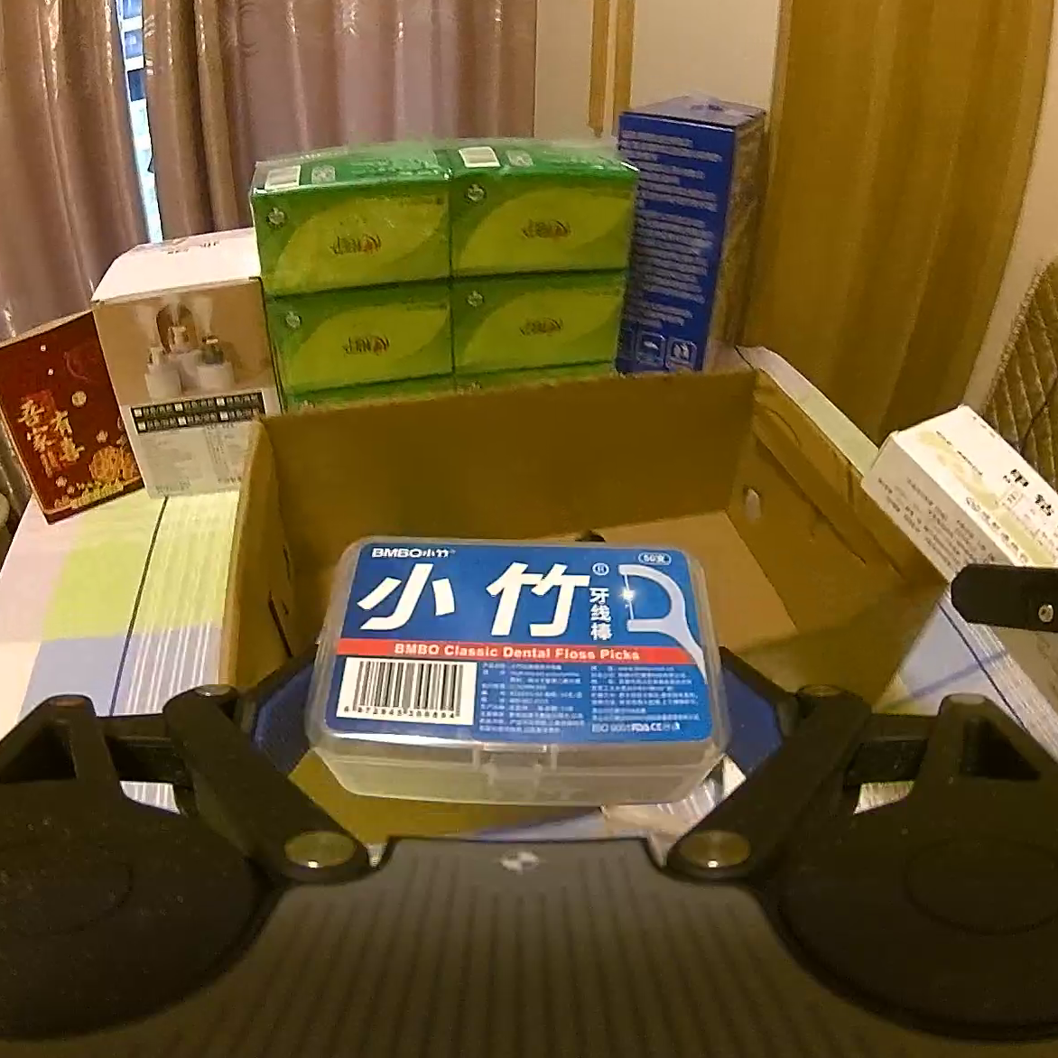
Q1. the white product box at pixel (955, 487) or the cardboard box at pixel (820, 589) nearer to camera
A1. The closer one is the white product box.

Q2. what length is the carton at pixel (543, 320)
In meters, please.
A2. It comes to about 0.128 meters.

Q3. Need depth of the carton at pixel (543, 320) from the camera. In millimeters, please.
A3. The carton at pixel (543, 320) sits about 487 millimeters away.

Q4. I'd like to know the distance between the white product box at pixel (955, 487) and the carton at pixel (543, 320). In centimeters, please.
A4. Just about 35.2 centimeters.

